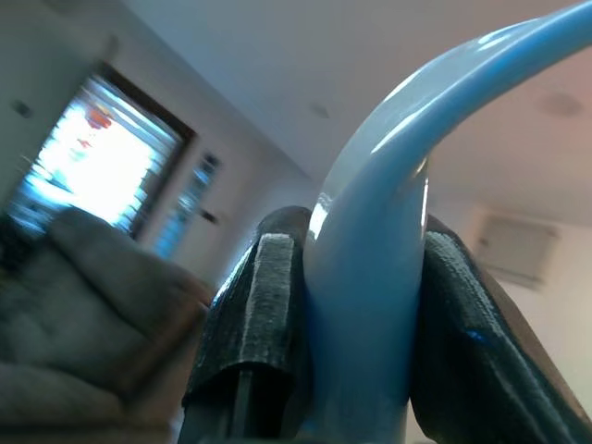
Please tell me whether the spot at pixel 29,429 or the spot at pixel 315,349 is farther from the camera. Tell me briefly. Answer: Farther: the spot at pixel 29,429
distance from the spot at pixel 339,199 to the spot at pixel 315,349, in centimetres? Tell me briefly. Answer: ~2.7 centimeters
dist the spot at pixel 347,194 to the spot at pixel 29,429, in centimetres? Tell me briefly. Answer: approx 112.1 centimeters
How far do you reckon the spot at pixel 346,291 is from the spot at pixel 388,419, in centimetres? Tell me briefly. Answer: Looks like 3.0 centimeters.
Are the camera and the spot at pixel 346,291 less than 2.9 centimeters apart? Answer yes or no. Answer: No.
